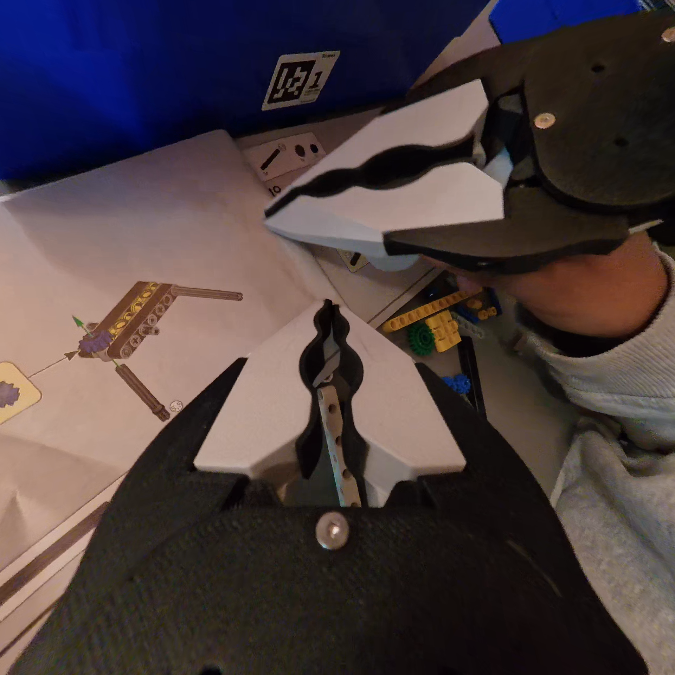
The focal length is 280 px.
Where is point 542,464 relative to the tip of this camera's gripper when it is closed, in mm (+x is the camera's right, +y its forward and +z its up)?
(165, 75, -116)

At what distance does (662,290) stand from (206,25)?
21.2cm

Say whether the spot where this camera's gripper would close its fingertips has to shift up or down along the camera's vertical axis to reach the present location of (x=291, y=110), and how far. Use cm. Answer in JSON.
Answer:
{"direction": "up", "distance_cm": 11.6}

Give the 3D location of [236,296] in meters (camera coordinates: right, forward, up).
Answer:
(-0.046, 0.129, 0.019)

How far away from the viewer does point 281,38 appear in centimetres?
11.4

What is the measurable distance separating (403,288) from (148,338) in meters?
0.143

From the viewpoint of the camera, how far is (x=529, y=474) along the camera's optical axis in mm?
63

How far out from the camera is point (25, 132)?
9.2cm

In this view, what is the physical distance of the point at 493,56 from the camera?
0.108m

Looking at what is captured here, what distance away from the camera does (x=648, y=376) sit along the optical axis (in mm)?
150

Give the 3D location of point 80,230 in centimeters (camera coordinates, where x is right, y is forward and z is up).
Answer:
(-9.8, 10.7, 4.1)

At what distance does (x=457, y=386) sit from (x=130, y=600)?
187 millimetres

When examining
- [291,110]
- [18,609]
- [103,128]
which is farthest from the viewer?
[291,110]

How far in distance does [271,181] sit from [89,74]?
0.080 meters

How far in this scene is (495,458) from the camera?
0.066m

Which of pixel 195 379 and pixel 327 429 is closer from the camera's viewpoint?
pixel 195 379

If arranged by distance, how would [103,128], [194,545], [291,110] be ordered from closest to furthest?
[194,545], [103,128], [291,110]

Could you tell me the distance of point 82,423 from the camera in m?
0.099

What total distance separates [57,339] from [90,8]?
9.5 cm

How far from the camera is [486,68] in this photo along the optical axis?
0.354 feet

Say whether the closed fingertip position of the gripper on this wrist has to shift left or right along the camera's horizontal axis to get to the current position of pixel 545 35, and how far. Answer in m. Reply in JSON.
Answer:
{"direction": "right", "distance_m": 0.076}

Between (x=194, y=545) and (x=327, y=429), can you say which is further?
(x=327, y=429)

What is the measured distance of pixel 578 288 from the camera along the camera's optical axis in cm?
12.5

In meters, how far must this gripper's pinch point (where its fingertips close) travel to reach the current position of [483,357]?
0.135

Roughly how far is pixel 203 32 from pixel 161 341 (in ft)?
0.354

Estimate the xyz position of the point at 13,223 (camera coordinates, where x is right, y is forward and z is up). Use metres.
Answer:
(-0.112, 0.098, 0.039)

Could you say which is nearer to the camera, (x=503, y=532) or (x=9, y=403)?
(x=503, y=532)
